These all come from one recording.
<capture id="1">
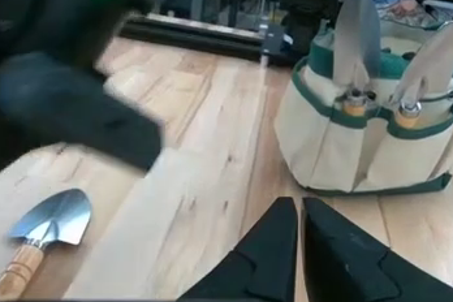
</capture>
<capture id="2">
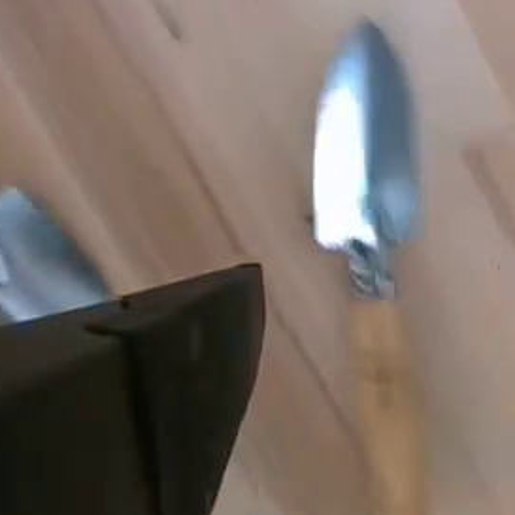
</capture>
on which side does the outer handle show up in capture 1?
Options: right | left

left

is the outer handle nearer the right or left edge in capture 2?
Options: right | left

right

